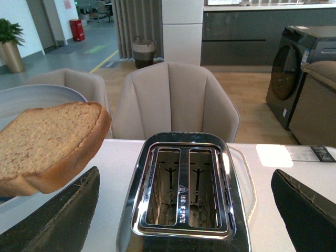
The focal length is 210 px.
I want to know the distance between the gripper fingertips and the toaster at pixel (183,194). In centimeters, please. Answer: approx 18.8 cm
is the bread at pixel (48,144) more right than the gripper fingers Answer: nope
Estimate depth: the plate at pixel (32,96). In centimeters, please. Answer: Somewhere near 29.8 cm.
